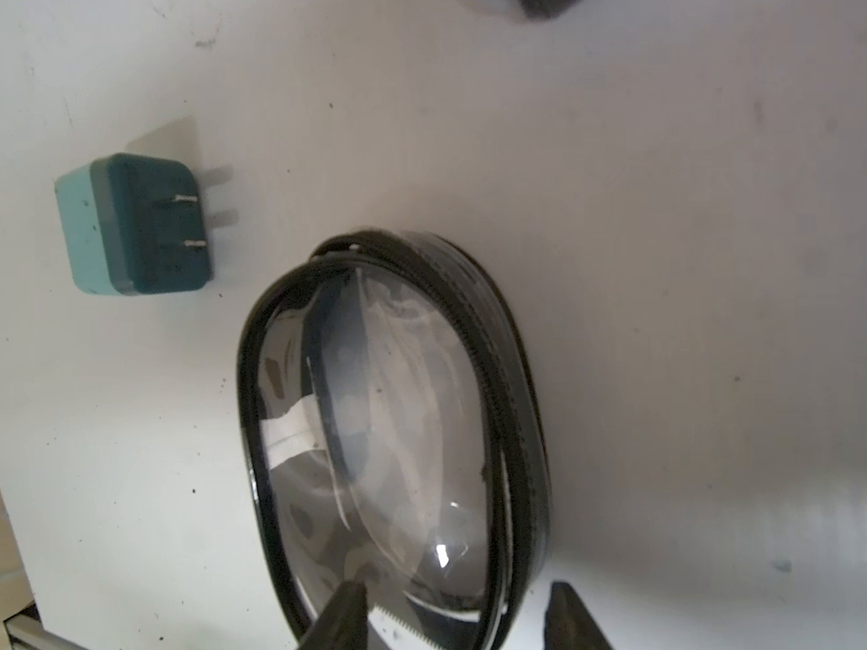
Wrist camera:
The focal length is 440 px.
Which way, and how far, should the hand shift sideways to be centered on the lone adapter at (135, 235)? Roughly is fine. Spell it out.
left: ten centimetres
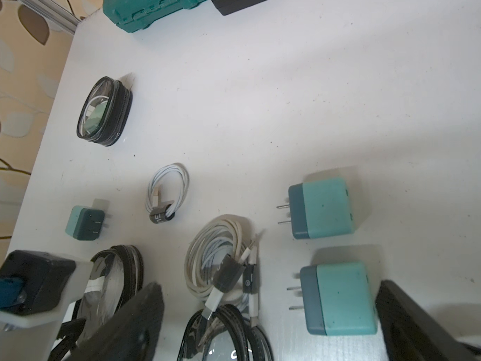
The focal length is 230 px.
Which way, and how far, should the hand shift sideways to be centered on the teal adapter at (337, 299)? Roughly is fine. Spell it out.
right: five centimetres
